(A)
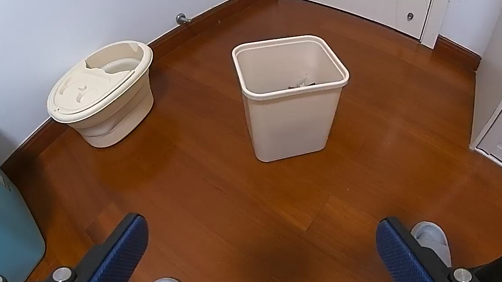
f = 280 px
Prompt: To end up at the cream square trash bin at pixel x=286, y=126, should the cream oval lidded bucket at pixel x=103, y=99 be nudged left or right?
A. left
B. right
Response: B

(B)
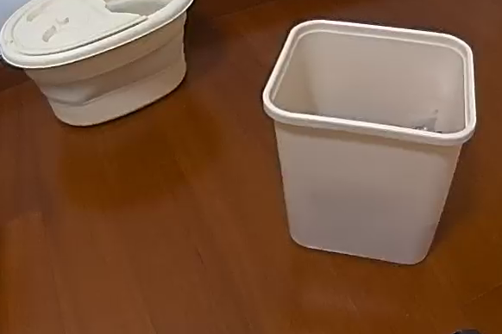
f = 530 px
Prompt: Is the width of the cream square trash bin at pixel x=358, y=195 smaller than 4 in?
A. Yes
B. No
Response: B

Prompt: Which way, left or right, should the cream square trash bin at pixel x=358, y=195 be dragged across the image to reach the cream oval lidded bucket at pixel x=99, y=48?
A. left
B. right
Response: A

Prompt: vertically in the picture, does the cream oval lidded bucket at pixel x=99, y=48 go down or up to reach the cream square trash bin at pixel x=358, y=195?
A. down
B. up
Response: A

